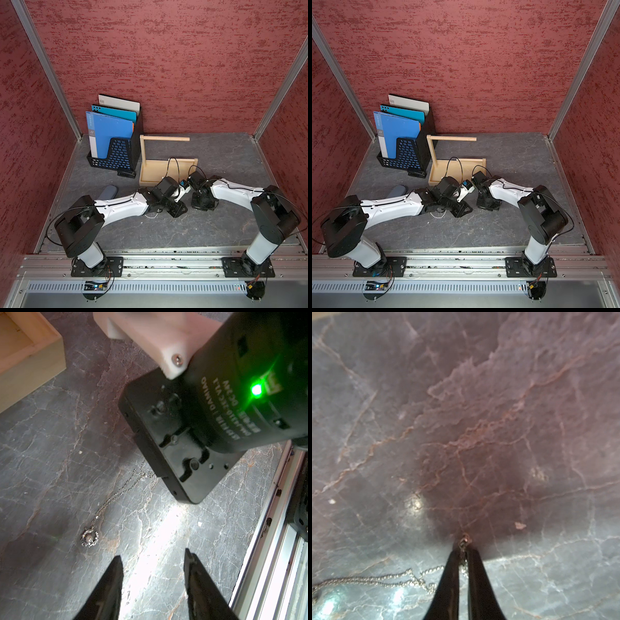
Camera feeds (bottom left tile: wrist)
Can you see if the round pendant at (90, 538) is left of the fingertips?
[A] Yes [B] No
A
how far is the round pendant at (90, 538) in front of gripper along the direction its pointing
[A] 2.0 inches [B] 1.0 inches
A
